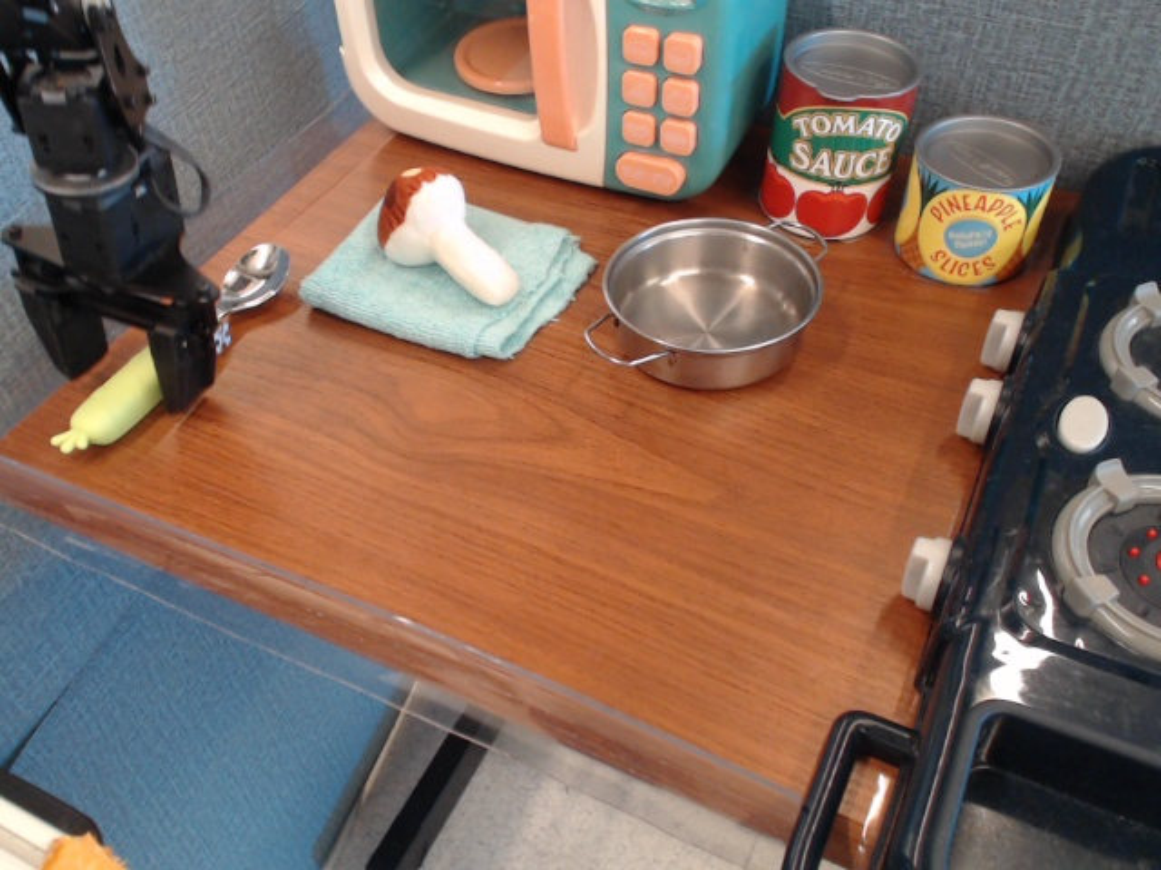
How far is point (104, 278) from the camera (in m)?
0.45
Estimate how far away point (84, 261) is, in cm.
44.8
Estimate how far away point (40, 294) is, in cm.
46.8
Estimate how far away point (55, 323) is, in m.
0.48
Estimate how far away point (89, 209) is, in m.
0.43
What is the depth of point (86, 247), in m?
0.44
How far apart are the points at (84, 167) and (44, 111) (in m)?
0.02
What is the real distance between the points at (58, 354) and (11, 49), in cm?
15.0
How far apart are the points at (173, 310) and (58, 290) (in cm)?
6.1
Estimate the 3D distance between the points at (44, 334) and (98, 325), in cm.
2.8
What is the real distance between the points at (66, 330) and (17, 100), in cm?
11.8
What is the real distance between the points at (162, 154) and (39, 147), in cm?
5.0
